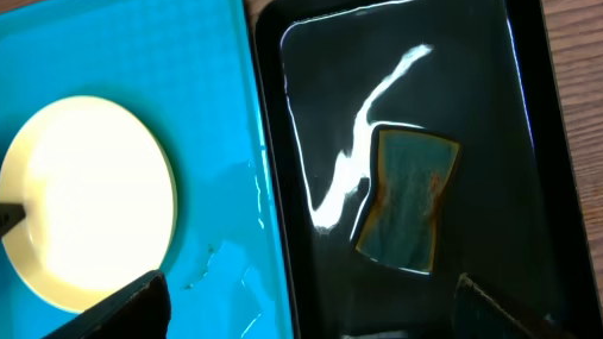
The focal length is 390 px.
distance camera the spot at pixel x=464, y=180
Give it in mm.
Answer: 273 mm
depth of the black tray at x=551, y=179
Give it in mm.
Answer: 252 mm
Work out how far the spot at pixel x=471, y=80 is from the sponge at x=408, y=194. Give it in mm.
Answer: 95 mm
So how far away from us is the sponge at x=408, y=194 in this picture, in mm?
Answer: 262 mm
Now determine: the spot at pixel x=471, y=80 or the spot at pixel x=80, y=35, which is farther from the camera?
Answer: the spot at pixel x=80, y=35
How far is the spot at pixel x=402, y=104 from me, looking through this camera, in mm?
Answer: 282 mm
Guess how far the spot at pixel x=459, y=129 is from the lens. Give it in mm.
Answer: 273 mm
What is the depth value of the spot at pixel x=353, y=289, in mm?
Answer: 296 mm
